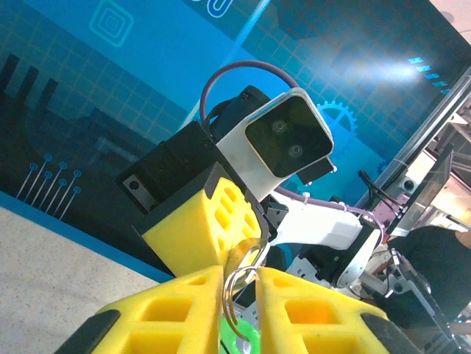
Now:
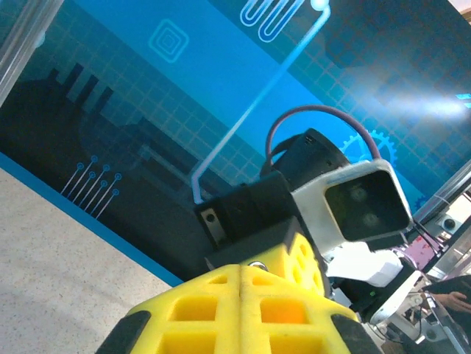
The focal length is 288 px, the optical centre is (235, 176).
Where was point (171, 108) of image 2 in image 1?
[124, 95]
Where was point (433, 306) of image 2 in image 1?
[397, 263]
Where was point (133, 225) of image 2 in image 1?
[101, 221]
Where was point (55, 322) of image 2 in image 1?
[24, 334]
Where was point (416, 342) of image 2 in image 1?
[386, 296]
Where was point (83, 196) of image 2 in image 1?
[42, 198]
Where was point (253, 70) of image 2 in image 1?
[206, 48]
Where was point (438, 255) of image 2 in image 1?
[399, 216]
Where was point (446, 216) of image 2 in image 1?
[405, 178]
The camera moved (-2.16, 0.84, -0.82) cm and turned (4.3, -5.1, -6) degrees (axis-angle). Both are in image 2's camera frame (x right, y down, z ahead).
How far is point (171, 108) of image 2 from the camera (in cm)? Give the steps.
In image 1: (124, 95)
Lens distortion: small
Corrected for the turn = (124, 95) rotated by (-4.3, 5.1, 6) degrees = (162, 111)
Parallax in x = 162 − 171 = -9 px, too small to triangulate
Depth by eye ≈ 69.2 cm
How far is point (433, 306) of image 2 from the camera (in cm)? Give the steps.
In image 1: (397, 263)
Lens distortion: small
Corrected for the turn = (397, 263) rotated by (-4.3, 5.1, 6) degrees = (426, 312)
Parallax in x = 426 − 433 = -7 px, too small to triangulate
Depth by eye ≈ 69.8 cm
